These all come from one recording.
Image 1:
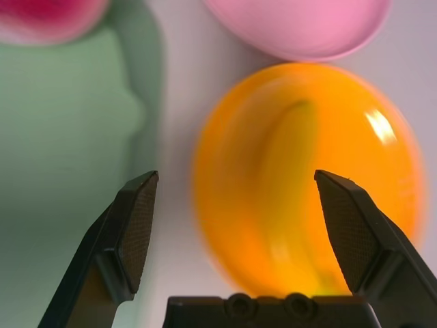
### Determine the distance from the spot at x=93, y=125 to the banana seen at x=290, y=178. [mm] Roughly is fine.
162 mm.

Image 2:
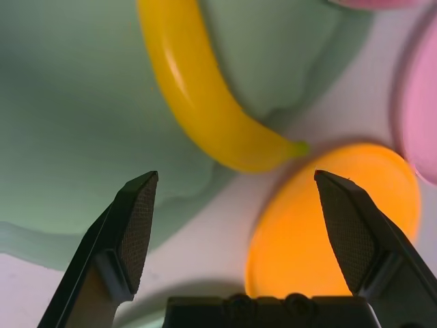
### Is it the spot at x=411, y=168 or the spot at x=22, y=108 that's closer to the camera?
The spot at x=22, y=108.

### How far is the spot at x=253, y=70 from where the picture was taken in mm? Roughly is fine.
193 mm.

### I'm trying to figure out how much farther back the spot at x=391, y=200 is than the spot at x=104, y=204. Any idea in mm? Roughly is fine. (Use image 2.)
77 mm.

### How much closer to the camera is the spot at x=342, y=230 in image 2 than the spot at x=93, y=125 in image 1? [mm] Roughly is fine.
102 mm.

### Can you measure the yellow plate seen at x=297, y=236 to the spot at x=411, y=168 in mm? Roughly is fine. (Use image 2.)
126 mm.

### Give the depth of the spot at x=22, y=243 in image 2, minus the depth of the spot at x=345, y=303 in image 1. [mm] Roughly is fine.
121 mm.

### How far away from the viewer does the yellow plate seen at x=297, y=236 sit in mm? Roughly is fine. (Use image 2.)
246 mm.

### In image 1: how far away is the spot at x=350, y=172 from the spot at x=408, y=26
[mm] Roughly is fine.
174 mm.

